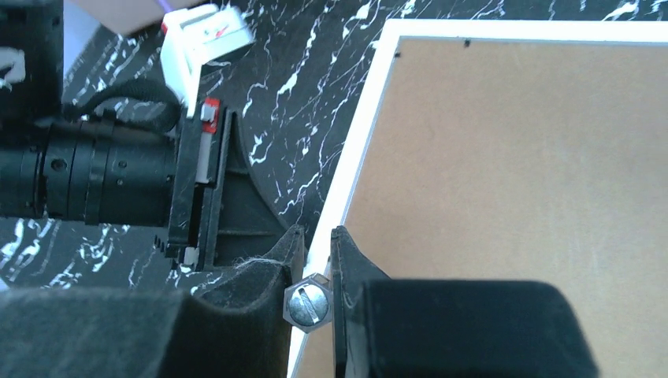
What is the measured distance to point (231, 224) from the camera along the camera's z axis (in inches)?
8.51

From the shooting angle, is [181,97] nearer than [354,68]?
Yes

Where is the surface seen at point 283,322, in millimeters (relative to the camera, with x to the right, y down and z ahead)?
(-13, 34, 89)

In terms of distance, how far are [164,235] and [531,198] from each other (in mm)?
236

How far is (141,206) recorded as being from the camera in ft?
0.60

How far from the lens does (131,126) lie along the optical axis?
192 mm

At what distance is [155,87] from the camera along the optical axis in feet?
0.61

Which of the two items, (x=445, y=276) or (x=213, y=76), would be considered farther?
(x=213, y=76)

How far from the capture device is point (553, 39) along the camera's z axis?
0.27 m

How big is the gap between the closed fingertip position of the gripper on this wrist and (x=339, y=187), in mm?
134

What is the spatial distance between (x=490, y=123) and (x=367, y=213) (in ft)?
0.38

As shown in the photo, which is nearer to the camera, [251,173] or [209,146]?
[209,146]

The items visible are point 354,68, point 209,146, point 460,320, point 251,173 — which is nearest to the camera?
point 460,320

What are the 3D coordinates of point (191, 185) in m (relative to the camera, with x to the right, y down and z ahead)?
(-0.077, -0.004, 0.184)

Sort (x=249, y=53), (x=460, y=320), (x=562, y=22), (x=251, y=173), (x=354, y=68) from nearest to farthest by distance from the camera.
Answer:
(x=460, y=320) < (x=251, y=173) < (x=562, y=22) < (x=354, y=68) < (x=249, y=53)

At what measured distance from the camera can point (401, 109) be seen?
288 mm

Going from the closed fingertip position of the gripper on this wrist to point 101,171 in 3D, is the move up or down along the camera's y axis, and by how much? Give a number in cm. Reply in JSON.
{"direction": "up", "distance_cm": 2.8}

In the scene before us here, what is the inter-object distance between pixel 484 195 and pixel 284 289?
19.7 centimetres

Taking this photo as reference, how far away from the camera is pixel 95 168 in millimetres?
167

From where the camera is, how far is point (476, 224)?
240 millimetres

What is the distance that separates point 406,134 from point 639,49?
17.3 cm

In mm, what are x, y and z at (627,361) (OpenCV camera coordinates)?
(165, 95, 191)

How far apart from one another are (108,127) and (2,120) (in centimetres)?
4.3

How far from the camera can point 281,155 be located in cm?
33.8

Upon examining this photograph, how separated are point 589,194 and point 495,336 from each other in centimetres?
24.6

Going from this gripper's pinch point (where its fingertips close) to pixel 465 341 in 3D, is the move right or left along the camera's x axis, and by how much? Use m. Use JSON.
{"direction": "right", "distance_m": 0.020}

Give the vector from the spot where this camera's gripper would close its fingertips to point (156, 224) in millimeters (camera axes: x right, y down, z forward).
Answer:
(-96, 1, 48)
